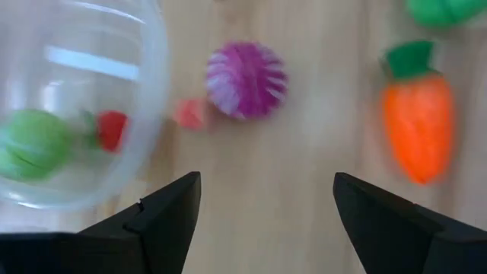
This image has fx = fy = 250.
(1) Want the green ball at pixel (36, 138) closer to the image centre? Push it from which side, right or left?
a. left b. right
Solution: a
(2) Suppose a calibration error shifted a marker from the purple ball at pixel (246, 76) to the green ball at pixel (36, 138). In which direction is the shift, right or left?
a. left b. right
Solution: a
